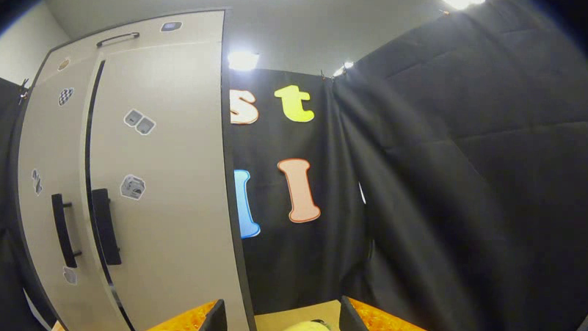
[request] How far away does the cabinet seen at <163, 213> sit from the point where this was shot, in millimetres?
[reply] 328
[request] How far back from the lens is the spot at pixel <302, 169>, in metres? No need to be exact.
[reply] 1.06
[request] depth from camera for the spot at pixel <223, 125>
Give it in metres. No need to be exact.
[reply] 0.39
